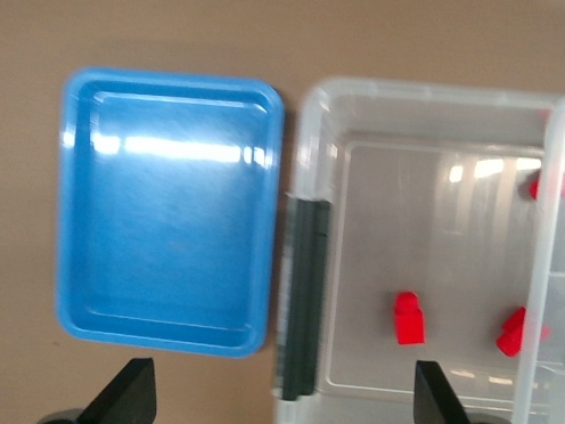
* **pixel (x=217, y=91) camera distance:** 0.52 metres.
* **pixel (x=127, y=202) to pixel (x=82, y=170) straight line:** 0.06 metres.
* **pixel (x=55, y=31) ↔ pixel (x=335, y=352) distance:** 0.53 metres.
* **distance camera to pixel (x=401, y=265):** 0.53 metres.
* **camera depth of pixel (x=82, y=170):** 0.56 metres.
